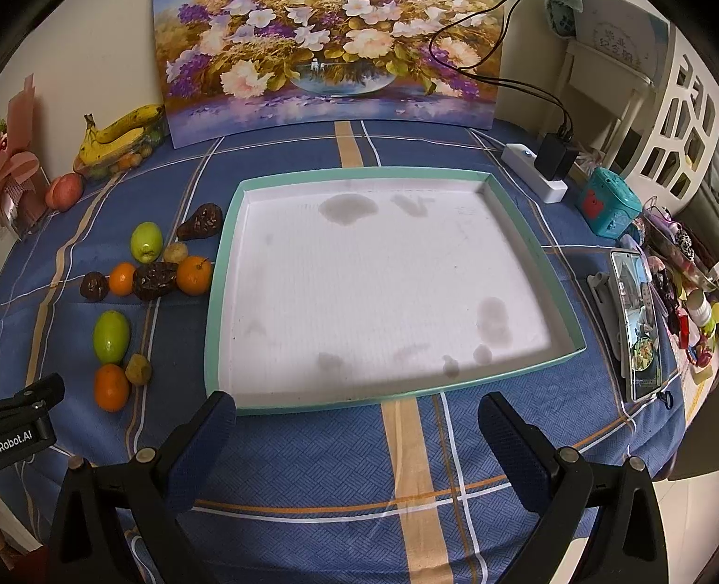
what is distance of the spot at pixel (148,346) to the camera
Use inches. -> 7.7 in
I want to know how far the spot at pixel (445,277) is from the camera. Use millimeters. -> 243 mm
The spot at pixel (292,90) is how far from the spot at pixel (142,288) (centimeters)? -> 36.8 cm
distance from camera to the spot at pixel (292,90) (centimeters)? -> 36.7 cm
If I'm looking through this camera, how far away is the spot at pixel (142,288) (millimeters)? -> 205 mm
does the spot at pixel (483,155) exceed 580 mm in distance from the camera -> nope
